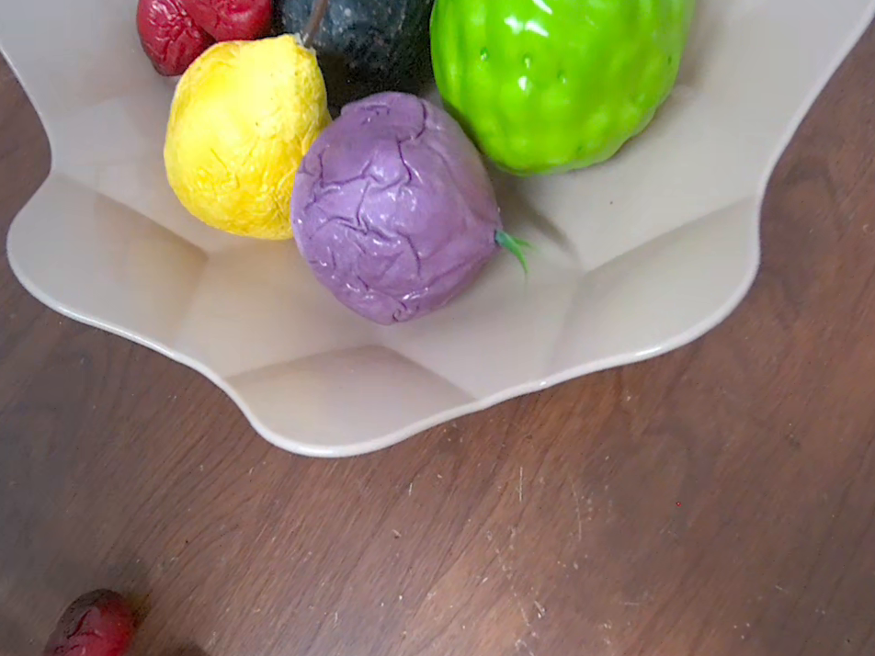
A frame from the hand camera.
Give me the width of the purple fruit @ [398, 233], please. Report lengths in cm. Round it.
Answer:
5 cm
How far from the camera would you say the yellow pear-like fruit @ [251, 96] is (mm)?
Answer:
175 mm
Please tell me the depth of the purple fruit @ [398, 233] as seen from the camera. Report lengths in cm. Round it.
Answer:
16 cm
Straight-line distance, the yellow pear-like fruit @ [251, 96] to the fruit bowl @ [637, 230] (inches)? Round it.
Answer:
5 in
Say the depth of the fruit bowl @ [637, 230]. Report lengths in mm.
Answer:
183 mm
